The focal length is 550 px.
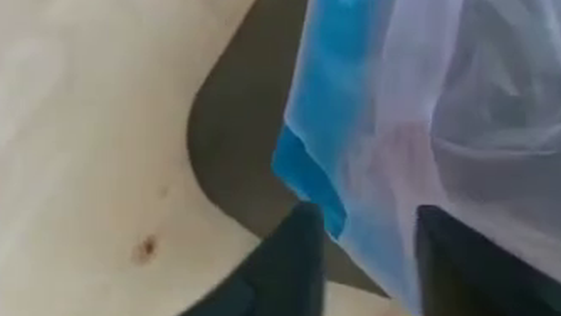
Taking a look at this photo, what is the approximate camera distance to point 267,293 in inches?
2.68

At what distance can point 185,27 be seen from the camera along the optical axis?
0.897 feet

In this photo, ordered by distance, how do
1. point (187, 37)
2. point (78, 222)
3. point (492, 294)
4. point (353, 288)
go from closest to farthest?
point (492, 294), point (78, 222), point (187, 37), point (353, 288)

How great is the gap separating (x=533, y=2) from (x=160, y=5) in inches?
7.74

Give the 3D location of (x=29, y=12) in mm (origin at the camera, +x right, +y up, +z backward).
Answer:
(-101, 59, -227)

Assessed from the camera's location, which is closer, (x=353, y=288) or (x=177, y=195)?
(x=177, y=195)

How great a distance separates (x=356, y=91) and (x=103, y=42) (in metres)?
0.169

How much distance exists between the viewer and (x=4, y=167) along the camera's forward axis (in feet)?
0.720

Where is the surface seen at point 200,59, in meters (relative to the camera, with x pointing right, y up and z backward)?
(-0.040, 0.050, -0.279)

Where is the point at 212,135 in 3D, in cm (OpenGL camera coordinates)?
(-3.3, 1.1, -27.0)

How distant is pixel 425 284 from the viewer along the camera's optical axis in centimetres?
9.3

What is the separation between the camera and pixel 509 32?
109mm

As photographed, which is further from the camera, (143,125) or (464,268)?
(143,125)

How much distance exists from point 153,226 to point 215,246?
3.6 centimetres

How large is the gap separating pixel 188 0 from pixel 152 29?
2.7 centimetres

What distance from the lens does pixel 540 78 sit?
10.9cm

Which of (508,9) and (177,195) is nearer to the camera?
(508,9)

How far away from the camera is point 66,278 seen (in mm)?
233

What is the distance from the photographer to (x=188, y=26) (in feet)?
0.902

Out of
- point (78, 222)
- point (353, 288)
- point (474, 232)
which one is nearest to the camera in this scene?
point (474, 232)

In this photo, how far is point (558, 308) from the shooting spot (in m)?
0.062

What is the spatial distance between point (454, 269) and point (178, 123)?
0.208 metres

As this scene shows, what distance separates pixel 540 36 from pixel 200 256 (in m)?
0.204
